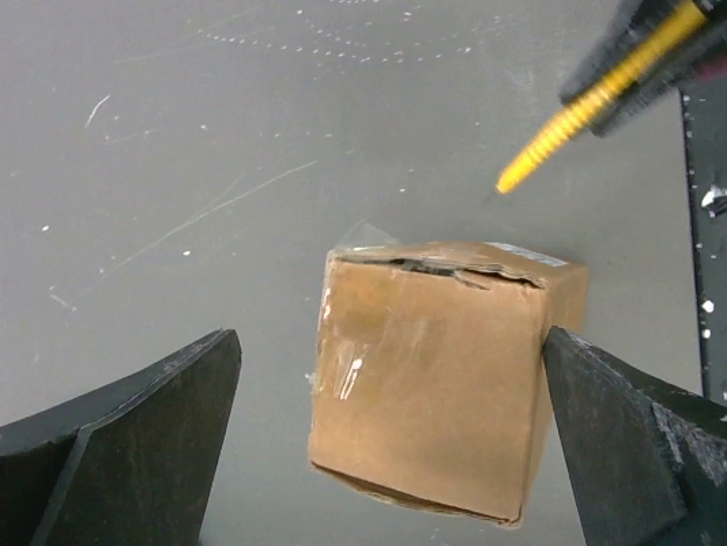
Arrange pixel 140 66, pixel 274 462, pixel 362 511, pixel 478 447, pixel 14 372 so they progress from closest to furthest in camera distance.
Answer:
pixel 478 447
pixel 362 511
pixel 274 462
pixel 140 66
pixel 14 372

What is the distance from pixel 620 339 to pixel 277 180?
29.2 cm

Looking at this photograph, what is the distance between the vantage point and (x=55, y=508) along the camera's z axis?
73 millimetres

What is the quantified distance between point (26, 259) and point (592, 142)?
1.860 feet

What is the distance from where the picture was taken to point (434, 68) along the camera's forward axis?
0.396 meters

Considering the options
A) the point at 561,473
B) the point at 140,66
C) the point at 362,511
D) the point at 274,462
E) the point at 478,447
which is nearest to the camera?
the point at 478,447

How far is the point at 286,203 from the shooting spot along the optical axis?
1.469 feet

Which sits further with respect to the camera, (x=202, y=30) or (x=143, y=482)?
(x=202, y=30)

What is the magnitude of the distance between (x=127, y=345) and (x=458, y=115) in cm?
37.5

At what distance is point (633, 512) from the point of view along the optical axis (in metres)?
0.091

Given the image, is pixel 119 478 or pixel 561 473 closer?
pixel 119 478

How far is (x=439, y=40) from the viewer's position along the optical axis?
39.4cm

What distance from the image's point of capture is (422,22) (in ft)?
1.310

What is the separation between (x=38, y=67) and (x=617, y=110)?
593 millimetres

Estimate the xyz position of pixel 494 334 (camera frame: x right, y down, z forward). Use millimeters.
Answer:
(34, 16, 138)

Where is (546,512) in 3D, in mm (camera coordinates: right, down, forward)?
(129, 168, 365)

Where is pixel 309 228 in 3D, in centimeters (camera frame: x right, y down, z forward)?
(-4.4, -3.7, 44.0)

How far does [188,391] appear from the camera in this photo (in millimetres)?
117

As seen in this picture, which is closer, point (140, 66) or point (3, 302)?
point (140, 66)

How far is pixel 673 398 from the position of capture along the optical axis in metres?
0.090

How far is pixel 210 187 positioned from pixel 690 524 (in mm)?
459

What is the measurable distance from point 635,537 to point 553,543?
0.320 metres

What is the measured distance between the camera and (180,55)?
49.3 cm
